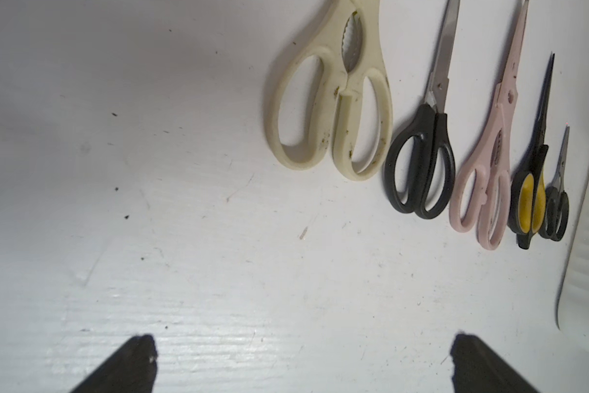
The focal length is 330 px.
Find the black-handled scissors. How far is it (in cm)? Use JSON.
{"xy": [556, 196], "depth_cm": 35.2}
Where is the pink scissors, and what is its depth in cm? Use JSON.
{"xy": [491, 196], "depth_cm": 28.2}
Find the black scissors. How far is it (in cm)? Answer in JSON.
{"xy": [526, 208], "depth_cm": 30.9}
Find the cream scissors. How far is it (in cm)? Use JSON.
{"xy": [337, 100], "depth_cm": 19.8}
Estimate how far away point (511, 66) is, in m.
0.277
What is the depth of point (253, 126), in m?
0.173
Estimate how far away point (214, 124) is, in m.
0.162
